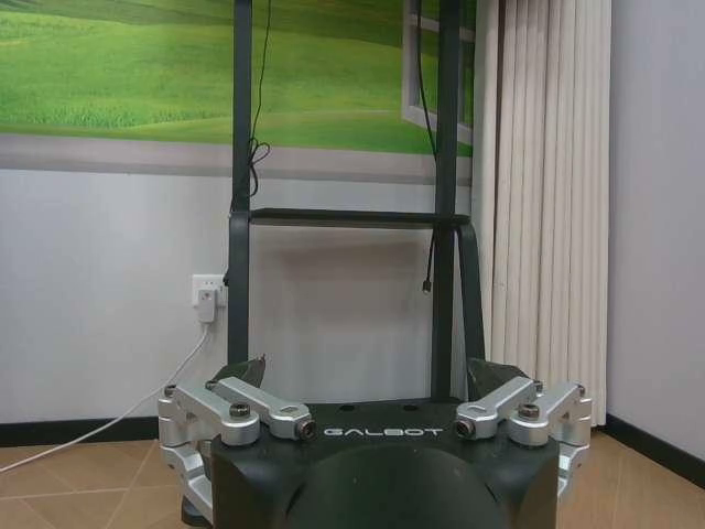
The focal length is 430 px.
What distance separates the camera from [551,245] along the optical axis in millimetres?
1126

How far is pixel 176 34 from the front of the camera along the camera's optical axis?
3.514 feet

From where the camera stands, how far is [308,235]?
3.796 feet

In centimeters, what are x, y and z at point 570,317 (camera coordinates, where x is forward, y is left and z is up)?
(114.3, -59.6, -13.2)

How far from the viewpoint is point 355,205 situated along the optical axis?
3.857 ft

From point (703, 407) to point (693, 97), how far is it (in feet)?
2.264

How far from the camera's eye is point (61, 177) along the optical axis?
41.08 inches

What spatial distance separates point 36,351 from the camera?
1.056 meters

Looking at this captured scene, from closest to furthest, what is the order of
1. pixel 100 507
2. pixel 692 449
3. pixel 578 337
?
pixel 100 507 → pixel 692 449 → pixel 578 337

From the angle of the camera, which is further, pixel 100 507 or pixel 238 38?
pixel 238 38

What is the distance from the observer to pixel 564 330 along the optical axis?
3.747ft

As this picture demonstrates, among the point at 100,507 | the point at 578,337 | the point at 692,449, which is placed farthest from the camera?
the point at 578,337

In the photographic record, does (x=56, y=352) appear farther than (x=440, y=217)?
Yes

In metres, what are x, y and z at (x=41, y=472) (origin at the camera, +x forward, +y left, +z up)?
(0.947, 0.675, -0.451)

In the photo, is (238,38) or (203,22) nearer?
(238,38)

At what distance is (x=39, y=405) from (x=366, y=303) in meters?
0.865

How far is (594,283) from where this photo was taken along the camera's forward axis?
3.770 ft

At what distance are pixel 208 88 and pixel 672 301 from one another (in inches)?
49.03

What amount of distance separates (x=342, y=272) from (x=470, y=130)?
0.542m

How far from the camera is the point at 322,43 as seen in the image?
3.722 ft

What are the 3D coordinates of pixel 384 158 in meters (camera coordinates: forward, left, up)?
(1.181, -0.106, 0.302)

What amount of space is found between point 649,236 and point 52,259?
58.23 inches

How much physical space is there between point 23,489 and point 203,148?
0.848 meters
